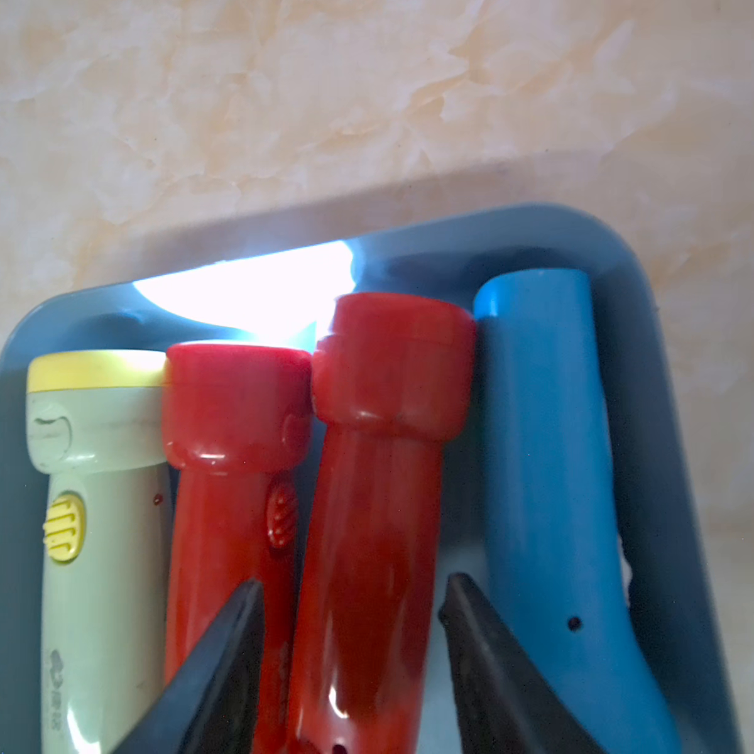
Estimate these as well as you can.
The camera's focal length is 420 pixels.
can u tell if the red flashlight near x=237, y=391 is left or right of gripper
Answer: left
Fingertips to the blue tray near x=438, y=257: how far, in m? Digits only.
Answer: 0.087
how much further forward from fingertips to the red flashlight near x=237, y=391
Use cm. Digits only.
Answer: 3.7
